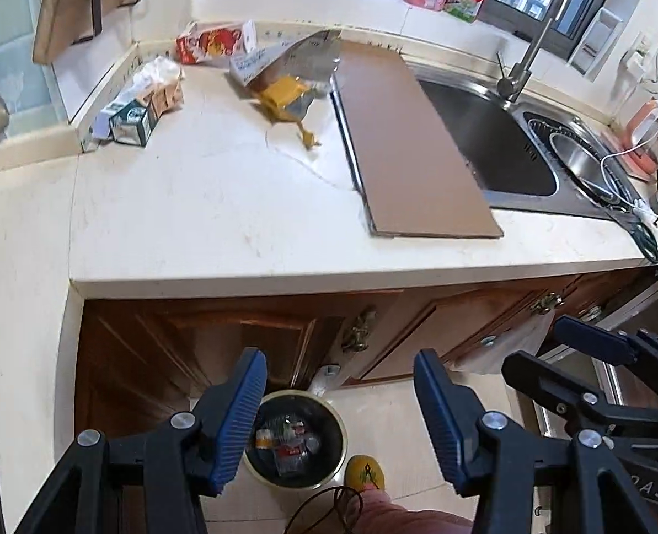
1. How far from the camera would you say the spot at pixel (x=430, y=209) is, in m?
approximately 0.380 meters
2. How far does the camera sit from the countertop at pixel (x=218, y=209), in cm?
approximately 32.9 centimeters
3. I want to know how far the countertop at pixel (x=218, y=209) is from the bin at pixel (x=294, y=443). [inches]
approximately 30.7 inches
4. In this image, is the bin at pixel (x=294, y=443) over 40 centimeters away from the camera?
yes
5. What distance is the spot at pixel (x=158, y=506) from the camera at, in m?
approximately 0.049 meters
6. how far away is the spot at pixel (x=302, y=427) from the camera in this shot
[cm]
approximately 90.0 centimeters
